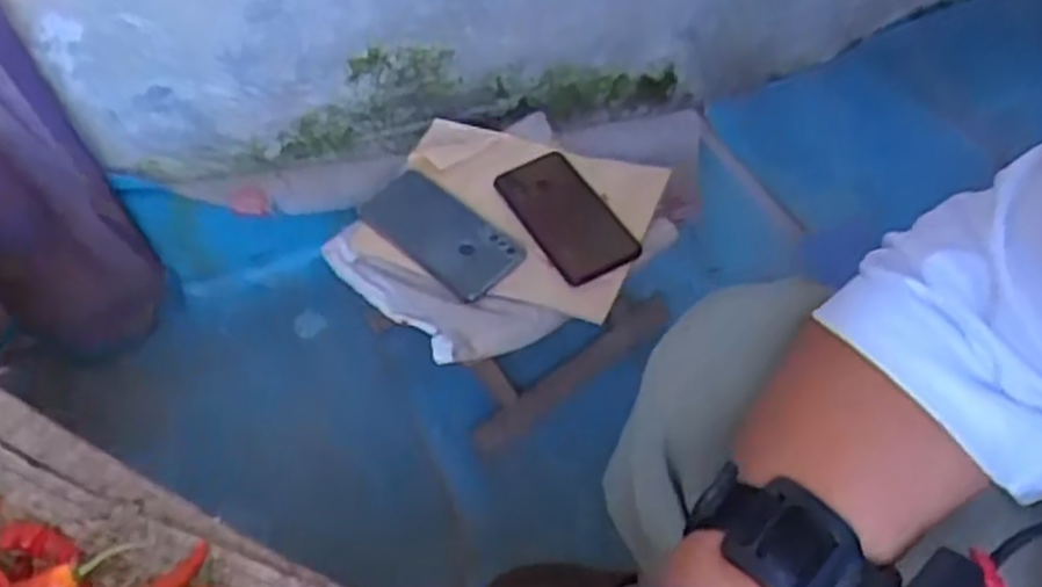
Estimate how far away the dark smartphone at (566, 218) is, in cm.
84.8
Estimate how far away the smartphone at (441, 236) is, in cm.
83.4
